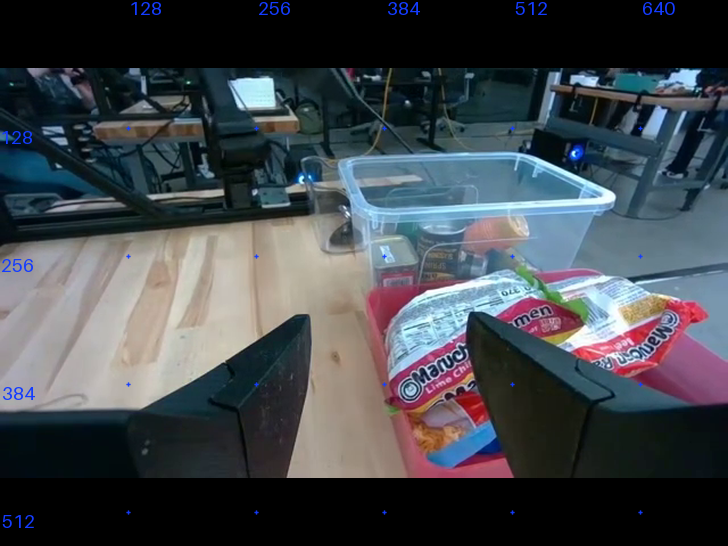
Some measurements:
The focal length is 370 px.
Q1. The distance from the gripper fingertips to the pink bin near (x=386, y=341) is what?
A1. Approximately 6.7in.

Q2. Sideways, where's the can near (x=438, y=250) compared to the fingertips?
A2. Roughly 2.4in to the right.

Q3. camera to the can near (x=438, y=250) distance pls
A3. I'd say 14.2in.

